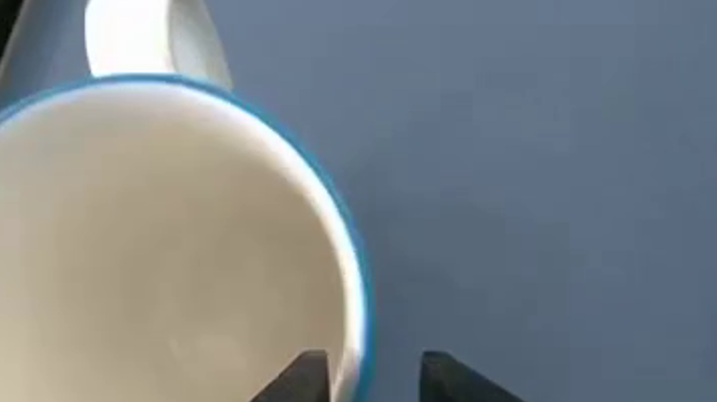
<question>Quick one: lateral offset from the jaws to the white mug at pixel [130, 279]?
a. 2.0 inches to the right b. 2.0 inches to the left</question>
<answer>b</answer>
